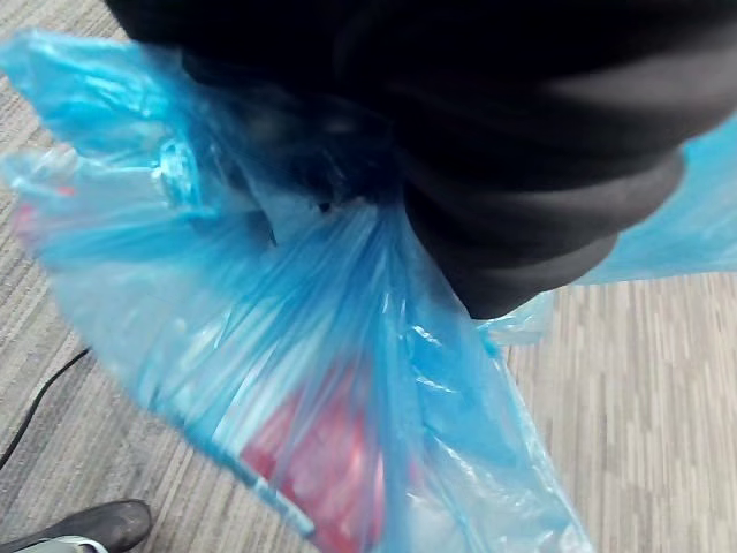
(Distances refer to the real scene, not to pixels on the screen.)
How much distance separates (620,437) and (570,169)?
4.403 feet

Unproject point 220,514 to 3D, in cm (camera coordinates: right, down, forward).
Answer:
(-23.1, 33.3, 51.7)

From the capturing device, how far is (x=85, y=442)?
474 mm

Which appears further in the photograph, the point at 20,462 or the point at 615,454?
the point at 615,454

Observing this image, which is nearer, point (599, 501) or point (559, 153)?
point (559, 153)

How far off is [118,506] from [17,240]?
15.70 inches

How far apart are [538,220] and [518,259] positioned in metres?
0.012

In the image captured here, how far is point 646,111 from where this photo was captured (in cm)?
4.4

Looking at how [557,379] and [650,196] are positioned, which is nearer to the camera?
[650,196]

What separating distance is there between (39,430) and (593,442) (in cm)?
121.8

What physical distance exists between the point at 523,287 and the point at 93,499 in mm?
629

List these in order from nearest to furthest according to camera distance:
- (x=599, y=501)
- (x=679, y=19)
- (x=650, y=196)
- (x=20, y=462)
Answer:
1. (x=679, y=19)
2. (x=650, y=196)
3. (x=20, y=462)
4. (x=599, y=501)

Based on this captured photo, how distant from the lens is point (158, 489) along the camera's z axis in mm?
494

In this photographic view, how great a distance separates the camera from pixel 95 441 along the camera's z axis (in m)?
0.478

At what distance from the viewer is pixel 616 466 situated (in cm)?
102.7

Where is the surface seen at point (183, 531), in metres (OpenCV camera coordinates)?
(-0.273, 0.343, 0.493)

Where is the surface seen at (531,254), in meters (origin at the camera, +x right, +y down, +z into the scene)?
(0.031, -0.007, 0.070)

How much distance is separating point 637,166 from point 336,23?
0.166ft

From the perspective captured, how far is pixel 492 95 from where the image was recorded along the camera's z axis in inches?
1.83

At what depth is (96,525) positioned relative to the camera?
43.4cm

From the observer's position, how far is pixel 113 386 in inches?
19.84

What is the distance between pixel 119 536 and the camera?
444 millimetres

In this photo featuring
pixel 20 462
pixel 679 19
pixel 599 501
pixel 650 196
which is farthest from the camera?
pixel 599 501
